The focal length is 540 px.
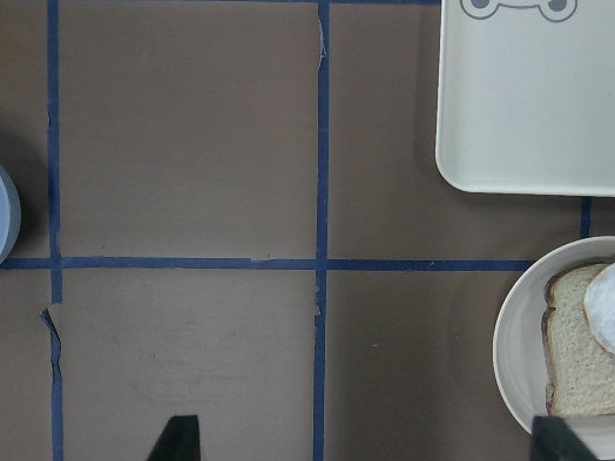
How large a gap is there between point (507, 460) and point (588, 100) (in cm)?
33.8

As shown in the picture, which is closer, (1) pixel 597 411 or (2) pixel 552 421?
(2) pixel 552 421

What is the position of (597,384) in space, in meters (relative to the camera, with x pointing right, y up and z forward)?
(0.257, -0.136, 0.475)

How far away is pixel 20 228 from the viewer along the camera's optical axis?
0.495 m

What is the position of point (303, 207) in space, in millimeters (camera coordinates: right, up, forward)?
(-4, 21, 492)

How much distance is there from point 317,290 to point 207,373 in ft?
0.415

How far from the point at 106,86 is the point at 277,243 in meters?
0.207

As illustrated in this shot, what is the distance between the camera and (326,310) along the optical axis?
49.5cm

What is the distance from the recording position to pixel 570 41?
18.96 inches

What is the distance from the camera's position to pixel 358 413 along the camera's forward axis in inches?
19.65

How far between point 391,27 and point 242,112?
15.2cm

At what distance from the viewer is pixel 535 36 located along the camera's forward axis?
1.581 ft

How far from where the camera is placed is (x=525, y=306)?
48.7 cm

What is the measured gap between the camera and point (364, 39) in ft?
1.591

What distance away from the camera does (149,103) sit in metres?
0.489

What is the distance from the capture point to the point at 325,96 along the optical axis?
0.487m

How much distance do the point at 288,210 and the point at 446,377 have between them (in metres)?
0.211

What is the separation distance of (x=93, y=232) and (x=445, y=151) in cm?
32.5

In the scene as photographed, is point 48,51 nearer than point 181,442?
No

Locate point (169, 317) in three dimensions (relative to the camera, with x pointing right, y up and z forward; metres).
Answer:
(-0.125, -0.079, 0.497)
